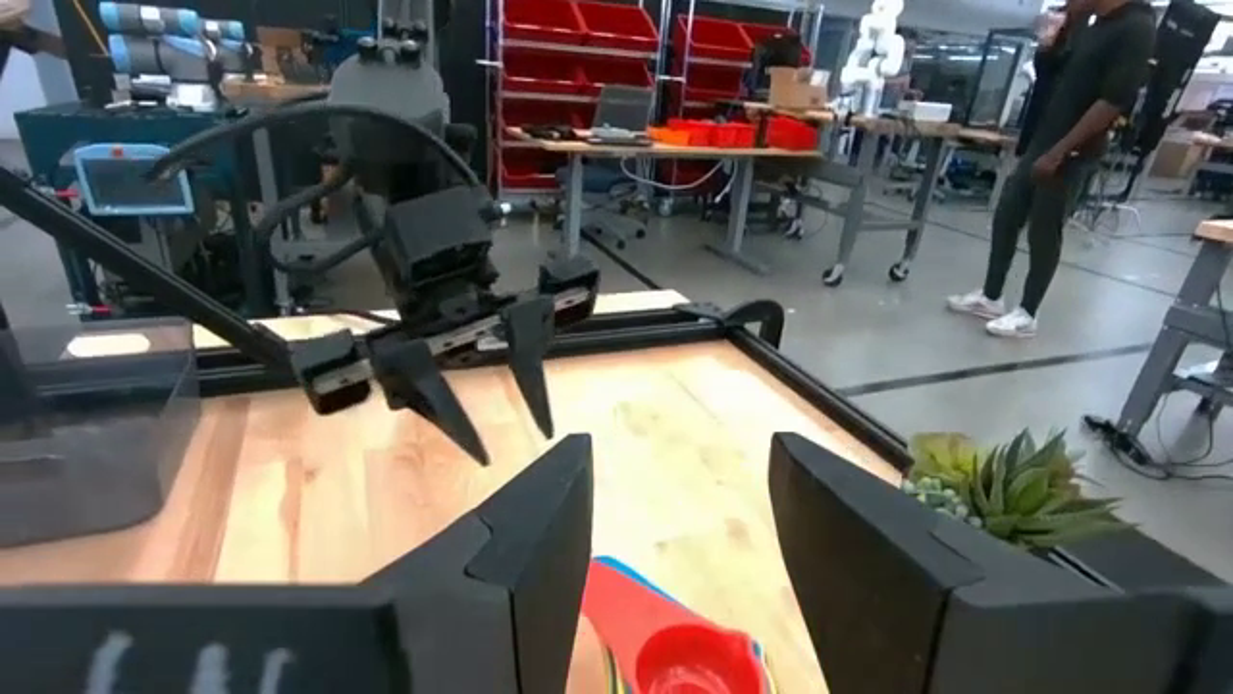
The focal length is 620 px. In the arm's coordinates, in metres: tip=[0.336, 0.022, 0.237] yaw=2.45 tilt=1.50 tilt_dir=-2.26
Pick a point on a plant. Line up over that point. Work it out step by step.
Plant: pixel (1004, 488)
Spot straight below the gripper: below the image
Offset right in the image ≈ 0.230 m
Offset up in the image ≈ 0.219 m
Image right, in the arm's axes = (cos(yaw), sin(yaw)) = (cos(2.45), sin(2.45)) = (-0.770, 0.638)
Image up, in the arm's axes = (-sin(yaw), cos(yaw)) = (-0.638, -0.770)
Move = offset right * image right + offset up * image up = 0.230 * (-0.770, 0.638) + 0.219 * (-0.638, -0.770) = (-0.317, -0.022) m
Goal = tip + move = (0.336, 0.022) + (-0.317, -0.022) = (0.019, 0.000) m
Distance to move = sqrt((-0.317)^2 + (-0.022)^2) = 0.318 m
Lined up already (within 0.02 m)? 0.318 >= 0.02, so no
